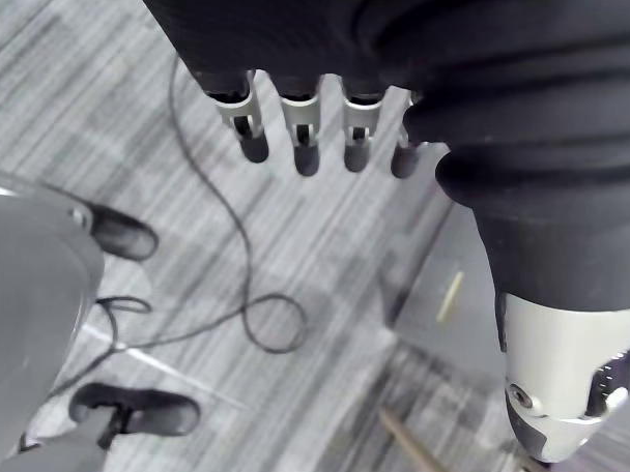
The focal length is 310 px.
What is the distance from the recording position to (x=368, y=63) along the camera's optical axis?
82 mm

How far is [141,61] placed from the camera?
0.56 m

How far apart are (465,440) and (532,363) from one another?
79.2 cm

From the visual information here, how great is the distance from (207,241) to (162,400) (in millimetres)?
277

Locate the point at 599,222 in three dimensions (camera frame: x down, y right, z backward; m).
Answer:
(-0.002, 0.048, -0.052)

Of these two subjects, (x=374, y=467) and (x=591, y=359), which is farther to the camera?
(x=374, y=467)

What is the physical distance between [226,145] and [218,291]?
10.46 inches

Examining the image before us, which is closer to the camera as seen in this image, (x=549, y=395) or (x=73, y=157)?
(x=549, y=395)

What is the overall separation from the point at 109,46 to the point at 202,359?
550 mm

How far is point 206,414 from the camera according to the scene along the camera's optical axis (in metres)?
0.55

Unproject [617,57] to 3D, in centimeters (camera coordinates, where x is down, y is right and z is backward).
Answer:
(-2.4, 4.1, -4.2)

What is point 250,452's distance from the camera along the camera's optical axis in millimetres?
561

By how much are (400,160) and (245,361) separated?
517mm

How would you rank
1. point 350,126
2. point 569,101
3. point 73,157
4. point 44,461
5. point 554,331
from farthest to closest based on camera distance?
point 73,157, point 44,461, point 350,126, point 554,331, point 569,101

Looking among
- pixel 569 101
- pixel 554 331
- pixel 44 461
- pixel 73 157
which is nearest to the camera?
pixel 569 101

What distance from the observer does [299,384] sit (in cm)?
59.5

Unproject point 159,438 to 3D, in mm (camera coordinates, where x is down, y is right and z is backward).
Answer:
(340, -262, -525)

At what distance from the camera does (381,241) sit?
660 millimetres

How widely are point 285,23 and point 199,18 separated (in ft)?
0.07

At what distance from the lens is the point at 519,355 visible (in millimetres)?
85

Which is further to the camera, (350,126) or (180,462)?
(180,462)

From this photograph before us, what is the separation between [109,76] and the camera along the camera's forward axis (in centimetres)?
54.1

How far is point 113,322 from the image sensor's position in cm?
52.0
